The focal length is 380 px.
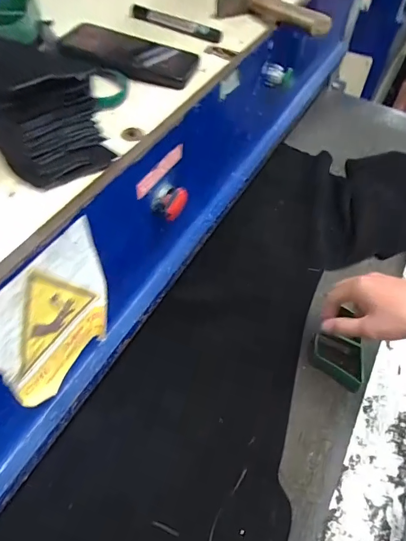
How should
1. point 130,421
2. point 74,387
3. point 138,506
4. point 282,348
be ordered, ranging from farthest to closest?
point 282,348 > point 130,421 > point 138,506 > point 74,387

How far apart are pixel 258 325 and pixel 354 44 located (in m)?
1.348

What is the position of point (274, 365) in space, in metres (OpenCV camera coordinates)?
(0.114, 0.152, 0.613)

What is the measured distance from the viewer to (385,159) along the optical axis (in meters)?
0.761

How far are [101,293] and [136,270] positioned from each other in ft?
0.352

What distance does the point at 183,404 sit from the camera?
550 millimetres

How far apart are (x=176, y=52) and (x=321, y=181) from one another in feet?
1.351

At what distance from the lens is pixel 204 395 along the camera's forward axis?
1.847 feet

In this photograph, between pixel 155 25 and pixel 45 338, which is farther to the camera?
pixel 155 25

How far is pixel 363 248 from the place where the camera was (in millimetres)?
703

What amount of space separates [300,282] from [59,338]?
41.6cm

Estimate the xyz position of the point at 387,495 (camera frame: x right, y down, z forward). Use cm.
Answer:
(23.5, 28.7, 48.8)

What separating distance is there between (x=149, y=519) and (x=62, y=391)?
205mm

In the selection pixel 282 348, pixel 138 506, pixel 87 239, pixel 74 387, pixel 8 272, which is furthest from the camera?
pixel 282 348

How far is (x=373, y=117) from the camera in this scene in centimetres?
105.0

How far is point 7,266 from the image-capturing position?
0.911 feet

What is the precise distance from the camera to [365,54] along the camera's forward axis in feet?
4.987

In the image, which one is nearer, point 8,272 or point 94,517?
point 8,272

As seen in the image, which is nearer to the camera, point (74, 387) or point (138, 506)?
point (74, 387)

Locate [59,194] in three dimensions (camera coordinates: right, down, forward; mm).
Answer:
(-125, -67, 334)

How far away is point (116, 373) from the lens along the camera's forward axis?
1.790ft

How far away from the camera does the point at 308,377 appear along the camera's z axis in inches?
21.59

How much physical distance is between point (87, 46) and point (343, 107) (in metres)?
0.810
